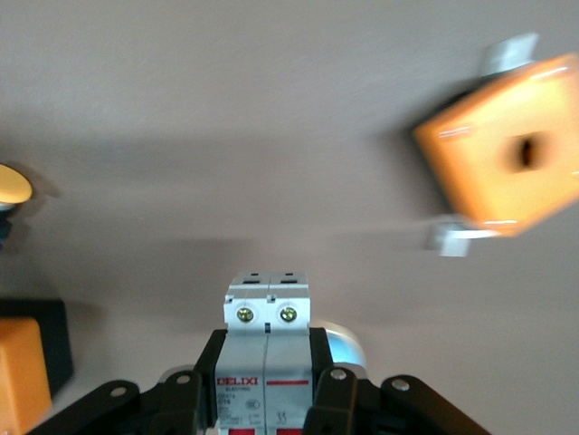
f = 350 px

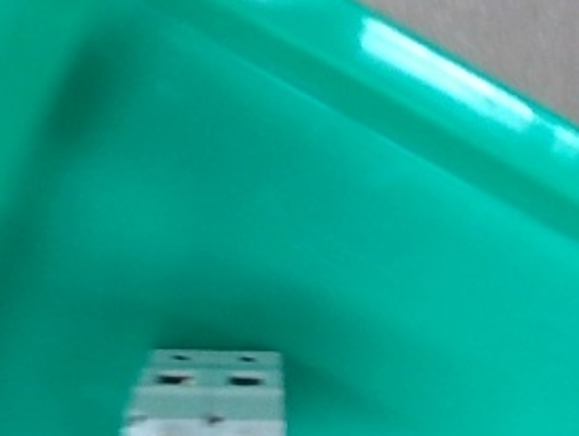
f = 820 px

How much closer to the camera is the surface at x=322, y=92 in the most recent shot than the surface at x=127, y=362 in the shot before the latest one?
9.4 cm
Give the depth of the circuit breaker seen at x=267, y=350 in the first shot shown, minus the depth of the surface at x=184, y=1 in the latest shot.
-5.3 cm
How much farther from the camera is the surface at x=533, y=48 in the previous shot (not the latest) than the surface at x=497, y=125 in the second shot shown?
5.9 cm
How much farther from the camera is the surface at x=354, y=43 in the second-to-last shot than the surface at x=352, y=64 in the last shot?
5.9 cm
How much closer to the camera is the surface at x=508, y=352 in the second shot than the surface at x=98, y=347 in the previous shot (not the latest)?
6.8 cm
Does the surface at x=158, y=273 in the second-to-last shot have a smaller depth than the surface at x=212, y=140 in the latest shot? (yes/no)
No
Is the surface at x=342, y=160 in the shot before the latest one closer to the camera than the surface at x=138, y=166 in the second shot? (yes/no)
No
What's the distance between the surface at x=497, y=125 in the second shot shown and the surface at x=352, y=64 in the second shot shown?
3.4 cm
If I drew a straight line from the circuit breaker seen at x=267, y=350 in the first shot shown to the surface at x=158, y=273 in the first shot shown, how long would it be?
17.2 cm
